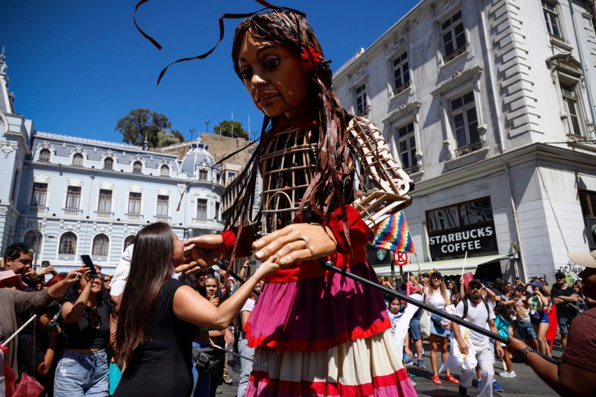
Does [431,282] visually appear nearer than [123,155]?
Yes

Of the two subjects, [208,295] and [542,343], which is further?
[542,343]

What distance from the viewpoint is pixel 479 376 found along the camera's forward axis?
257 inches

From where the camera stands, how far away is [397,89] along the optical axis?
1739cm

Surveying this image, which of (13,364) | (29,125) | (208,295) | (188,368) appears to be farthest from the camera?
(29,125)

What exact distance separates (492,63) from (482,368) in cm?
1140

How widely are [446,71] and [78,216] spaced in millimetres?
27622

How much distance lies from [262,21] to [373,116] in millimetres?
17418

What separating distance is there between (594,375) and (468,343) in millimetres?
4361

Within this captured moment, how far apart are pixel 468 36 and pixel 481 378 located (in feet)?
41.9

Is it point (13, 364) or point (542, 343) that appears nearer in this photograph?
point (13, 364)

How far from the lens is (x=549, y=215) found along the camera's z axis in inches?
451

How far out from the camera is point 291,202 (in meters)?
1.90

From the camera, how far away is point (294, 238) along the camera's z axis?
4.99 ft

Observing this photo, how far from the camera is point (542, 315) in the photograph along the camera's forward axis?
26.3 ft

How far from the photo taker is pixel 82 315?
421 centimetres

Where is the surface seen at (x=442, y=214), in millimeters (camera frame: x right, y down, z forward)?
(5644, 625, 14719)

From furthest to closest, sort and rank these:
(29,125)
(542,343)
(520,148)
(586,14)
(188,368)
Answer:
(29,125) > (586,14) > (520,148) > (542,343) > (188,368)

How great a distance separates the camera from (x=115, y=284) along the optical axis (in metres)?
4.07

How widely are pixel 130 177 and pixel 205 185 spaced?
6.12m

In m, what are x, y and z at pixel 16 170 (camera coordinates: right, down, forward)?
(-19.60, -1.93, 26.27)

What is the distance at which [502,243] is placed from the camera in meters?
12.5

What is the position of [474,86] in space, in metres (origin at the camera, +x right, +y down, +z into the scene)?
(6.43, -4.09, 13.77)
